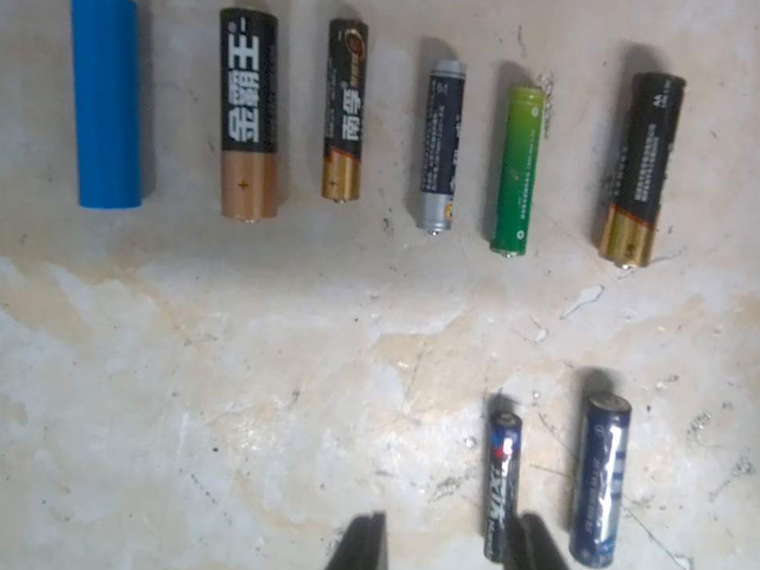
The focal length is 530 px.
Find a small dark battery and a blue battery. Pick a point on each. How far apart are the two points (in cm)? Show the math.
Small dark battery: at (502, 423), depth ~ 15.6 cm
Blue battery: at (105, 36), depth ~ 12.7 cm
Gap across the image ~ 13.6 cm
Depth gap = 15.6 - 12.7 = 2.9 cm
Total distance = sqrt(gap across the image**2 + depth gap**2) = sqrt(13.6**2 + 2.9**2) = 13.9 cm
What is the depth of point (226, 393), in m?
0.155
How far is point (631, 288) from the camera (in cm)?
16.1
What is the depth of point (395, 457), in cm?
16.2
